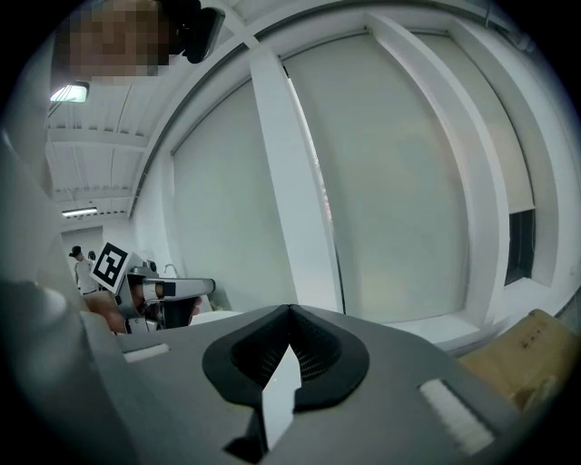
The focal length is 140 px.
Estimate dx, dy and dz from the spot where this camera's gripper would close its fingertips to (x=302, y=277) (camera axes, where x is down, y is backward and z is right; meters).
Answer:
(0.163, -0.567, 0.071)

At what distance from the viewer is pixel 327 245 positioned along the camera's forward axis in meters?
0.61

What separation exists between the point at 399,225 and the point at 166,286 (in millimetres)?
886

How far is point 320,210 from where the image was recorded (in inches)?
23.66

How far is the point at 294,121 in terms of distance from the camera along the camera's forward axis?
595mm

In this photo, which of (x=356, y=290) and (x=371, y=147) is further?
(x=356, y=290)

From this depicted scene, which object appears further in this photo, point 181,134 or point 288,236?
point 181,134

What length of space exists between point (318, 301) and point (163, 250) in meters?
1.75

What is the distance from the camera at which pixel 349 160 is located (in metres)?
0.67

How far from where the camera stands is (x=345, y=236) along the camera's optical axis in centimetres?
72.9

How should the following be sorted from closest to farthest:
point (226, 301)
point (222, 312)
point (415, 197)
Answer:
point (415, 197), point (222, 312), point (226, 301)

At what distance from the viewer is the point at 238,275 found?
1.08 m

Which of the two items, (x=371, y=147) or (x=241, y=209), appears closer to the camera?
(x=371, y=147)

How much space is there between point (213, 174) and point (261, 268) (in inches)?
36.54

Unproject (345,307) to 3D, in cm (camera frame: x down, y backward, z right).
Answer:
(45.6, -76.8, 34.7)

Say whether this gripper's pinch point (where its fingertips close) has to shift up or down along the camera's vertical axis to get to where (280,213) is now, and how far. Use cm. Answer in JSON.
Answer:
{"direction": "up", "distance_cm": 15.8}

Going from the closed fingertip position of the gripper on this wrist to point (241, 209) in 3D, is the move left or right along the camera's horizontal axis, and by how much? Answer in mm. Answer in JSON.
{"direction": "left", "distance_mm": 353}

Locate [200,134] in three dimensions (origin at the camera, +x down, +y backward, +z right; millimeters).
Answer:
(-1099, -1149, -988)

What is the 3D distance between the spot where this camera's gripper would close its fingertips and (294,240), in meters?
0.56

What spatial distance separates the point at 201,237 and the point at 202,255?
0.630 feet

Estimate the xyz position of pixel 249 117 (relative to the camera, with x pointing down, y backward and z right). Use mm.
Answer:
(-940, -878, -327)

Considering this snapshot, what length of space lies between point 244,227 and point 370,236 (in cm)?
83.9

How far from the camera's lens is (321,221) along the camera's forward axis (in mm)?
603

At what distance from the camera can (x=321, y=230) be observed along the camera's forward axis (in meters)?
0.61

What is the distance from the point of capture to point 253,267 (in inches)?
39.50

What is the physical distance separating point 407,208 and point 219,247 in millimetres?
1385

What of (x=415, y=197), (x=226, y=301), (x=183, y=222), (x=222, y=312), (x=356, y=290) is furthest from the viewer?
(x=183, y=222)
